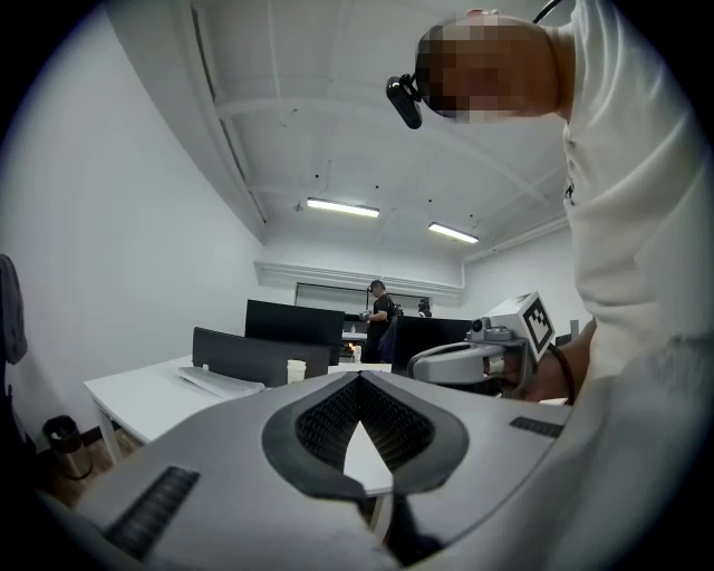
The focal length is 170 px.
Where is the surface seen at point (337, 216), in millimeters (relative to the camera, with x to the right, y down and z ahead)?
(-451, -1592, 3715)

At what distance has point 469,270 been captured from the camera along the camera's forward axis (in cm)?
400.4

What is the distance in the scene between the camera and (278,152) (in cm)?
212.7

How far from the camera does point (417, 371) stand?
0.17 m

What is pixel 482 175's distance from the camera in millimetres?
2063

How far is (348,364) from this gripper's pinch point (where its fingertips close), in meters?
1.51

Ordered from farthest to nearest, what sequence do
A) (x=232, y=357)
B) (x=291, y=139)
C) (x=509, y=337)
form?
(x=291, y=139) → (x=232, y=357) → (x=509, y=337)

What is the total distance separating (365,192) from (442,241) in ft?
7.99

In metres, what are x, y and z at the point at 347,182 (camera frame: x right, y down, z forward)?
(-0.171, -1.872, 2.762)

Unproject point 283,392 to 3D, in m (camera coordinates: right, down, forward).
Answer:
(-0.037, 0.054, 0.073)

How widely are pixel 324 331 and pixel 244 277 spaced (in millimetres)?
2690

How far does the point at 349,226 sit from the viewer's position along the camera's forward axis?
13.141 ft

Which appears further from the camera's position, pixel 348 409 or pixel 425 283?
pixel 425 283

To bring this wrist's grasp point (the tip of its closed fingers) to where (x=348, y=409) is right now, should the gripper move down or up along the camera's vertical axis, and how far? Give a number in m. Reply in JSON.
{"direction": "down", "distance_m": 0.023}

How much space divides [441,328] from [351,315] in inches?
130.28

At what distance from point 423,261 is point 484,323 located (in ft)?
13.87

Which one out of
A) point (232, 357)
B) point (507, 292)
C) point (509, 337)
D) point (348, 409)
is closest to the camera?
point (348, 409)

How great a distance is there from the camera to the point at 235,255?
250.2 cm

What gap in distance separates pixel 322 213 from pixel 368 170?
5.081ft

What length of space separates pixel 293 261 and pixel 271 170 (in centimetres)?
194.8

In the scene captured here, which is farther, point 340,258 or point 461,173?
point 340,258

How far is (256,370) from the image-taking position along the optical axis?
2.569 feet

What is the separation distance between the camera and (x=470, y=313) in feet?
12.28

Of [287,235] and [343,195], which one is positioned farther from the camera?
[287,235]

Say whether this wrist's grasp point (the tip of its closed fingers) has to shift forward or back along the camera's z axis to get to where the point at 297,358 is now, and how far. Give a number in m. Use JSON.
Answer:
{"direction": "forward", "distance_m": 0.724}

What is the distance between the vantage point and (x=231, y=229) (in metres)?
2.27

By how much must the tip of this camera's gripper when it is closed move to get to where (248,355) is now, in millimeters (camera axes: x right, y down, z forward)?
(-601, 328, 676)
